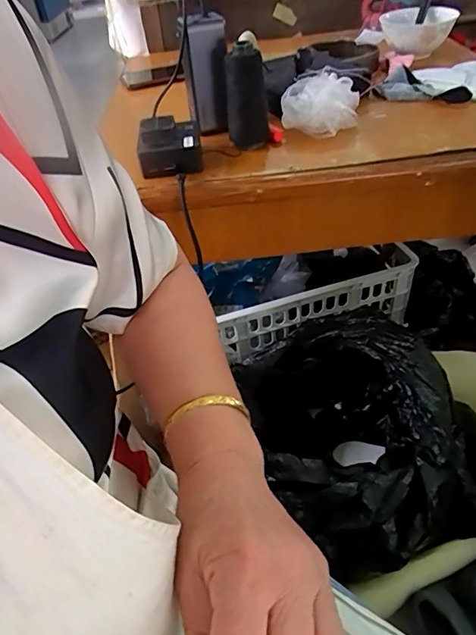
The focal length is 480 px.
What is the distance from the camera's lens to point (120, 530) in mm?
199

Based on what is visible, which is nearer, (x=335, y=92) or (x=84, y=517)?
(x=84, y=517)

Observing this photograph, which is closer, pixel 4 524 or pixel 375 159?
pixel 4 524

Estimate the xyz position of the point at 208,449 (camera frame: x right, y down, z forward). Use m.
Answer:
(-0.018, 0.079, 0.284)

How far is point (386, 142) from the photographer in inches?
22.85

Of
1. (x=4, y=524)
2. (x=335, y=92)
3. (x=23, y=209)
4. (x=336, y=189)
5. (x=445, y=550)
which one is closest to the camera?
(x=4, y=524)

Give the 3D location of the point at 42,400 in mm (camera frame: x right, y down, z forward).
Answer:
(-83, 35, 201)

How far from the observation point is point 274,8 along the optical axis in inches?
40.80

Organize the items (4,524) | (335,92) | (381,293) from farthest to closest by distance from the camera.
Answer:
1. (381,293)
2. (335,92)
3. (4,524)

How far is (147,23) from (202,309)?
861 millimetres

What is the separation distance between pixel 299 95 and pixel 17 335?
0.52 meters

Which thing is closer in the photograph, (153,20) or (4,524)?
(4,524)

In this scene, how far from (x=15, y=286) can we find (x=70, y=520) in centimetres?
10.1

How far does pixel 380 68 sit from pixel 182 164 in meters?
0.47

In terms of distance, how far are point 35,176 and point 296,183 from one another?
0.39m

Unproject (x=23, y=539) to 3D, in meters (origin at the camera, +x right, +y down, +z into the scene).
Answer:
(-0.084, 0.087, 0.186)

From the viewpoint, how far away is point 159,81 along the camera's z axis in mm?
1034

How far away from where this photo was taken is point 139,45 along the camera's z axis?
1004mm

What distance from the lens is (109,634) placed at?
8.48 inches

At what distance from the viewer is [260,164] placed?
1.823ft

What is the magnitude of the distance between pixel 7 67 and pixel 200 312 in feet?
0.69

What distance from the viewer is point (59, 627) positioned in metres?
0.21

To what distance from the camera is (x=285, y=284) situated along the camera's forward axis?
3.047ft
